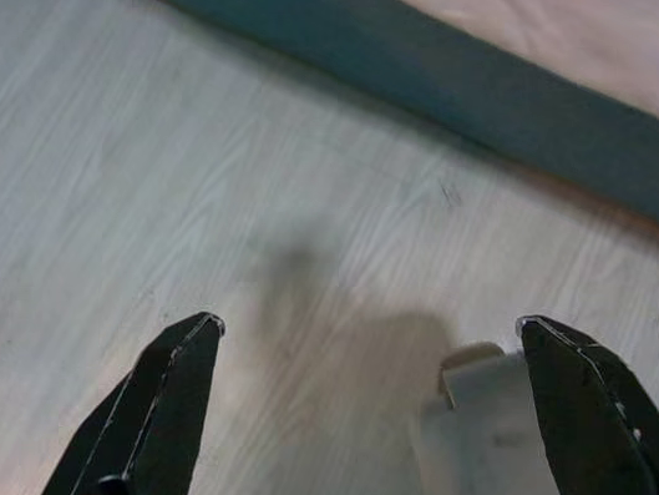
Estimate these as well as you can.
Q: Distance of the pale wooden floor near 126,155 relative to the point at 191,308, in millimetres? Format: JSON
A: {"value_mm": 167}
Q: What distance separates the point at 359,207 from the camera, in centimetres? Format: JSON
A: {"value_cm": 45.4}
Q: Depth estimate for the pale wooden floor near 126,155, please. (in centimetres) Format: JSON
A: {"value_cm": 49.9}
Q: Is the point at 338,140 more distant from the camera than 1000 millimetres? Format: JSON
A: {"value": false}
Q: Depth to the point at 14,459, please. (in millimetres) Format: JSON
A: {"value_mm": 446}
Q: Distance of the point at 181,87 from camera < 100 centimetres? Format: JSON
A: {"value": true}
